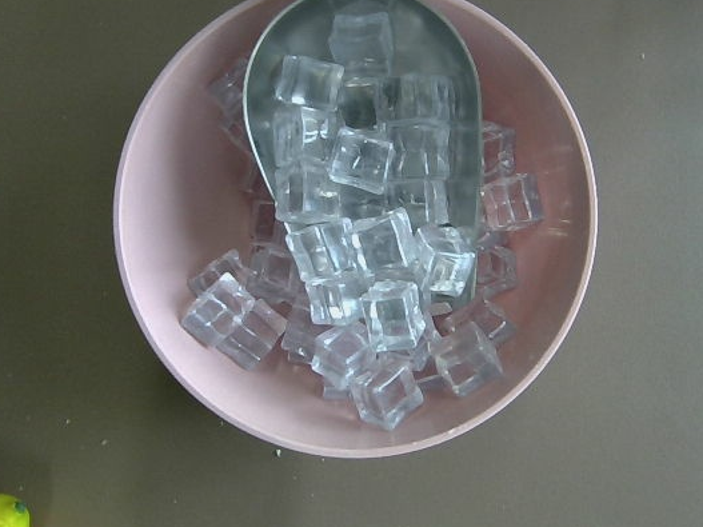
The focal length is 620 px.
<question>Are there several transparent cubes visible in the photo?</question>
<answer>Yes, several transparent cubes are visible.</answer>
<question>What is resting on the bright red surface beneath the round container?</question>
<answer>The surface is grey-brown, not red.</answer>
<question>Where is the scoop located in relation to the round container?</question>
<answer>The scoop is in the bowl.</answer>
<question>how far away is the pink ice bowl @ (154, 194) from pixel (140, 171)
Report lengths in m. Answer in JSON.</question>
<answer>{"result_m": 0.014}</answer>
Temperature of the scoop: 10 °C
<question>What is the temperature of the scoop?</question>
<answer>The temperature of the scoop is 10 °C.</answer>
